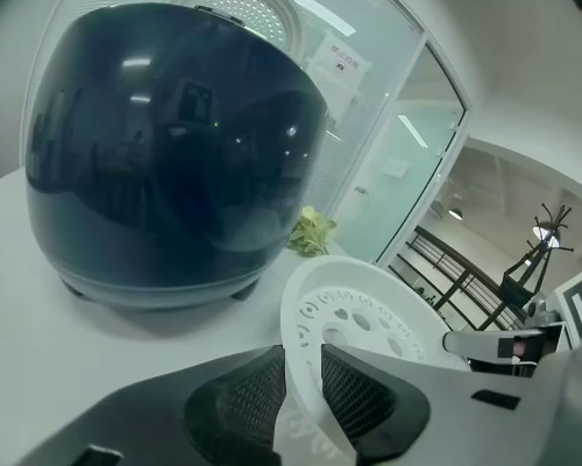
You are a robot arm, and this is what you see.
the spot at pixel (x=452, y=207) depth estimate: 3.8 meters
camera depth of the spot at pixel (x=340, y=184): 1.2 meters
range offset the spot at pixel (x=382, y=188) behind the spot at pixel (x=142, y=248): 1.7 meters
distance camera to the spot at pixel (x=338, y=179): 1.2 meters
